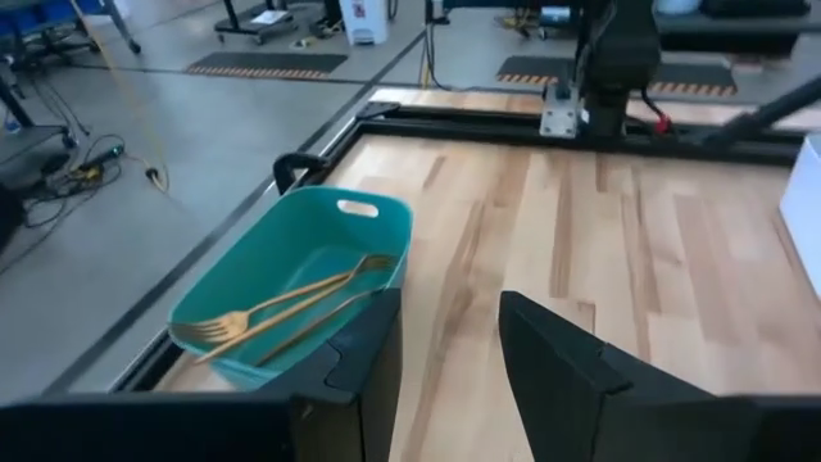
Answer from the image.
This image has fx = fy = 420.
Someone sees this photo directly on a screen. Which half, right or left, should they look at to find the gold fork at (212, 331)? left
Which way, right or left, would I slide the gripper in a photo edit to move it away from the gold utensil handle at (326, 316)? right
